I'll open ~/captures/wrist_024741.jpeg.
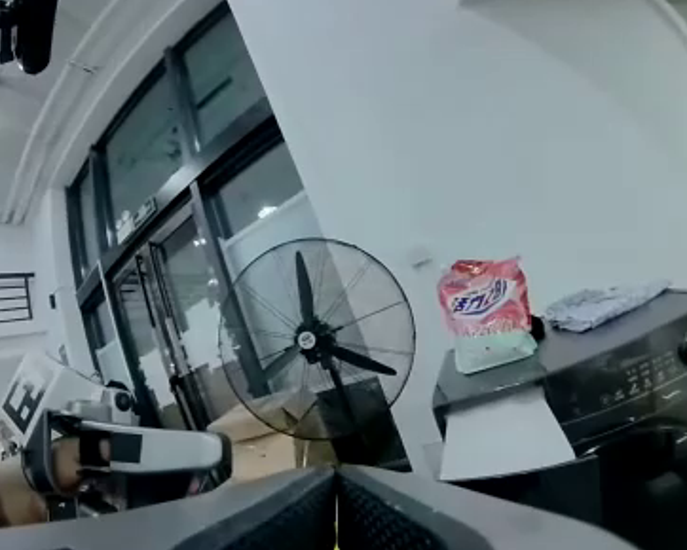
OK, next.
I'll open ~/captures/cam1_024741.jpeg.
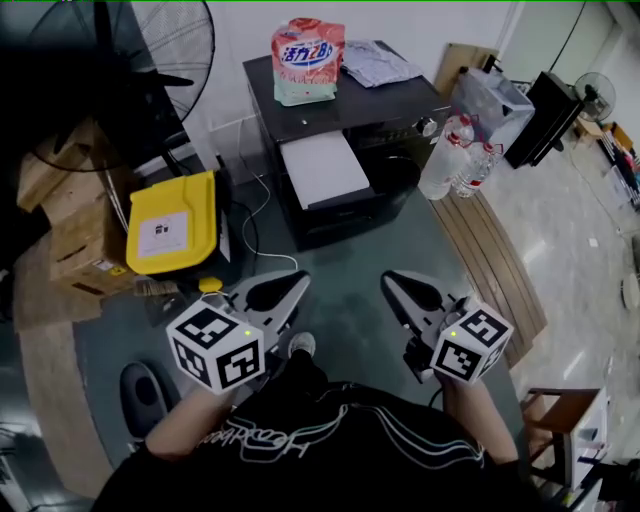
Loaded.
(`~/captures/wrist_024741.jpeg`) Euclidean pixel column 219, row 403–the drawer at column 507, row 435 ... 7.7 ft.
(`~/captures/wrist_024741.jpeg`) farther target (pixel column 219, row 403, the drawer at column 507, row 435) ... Pixel column 219, row 403.
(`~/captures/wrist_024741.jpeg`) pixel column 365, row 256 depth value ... 3.6 ft.
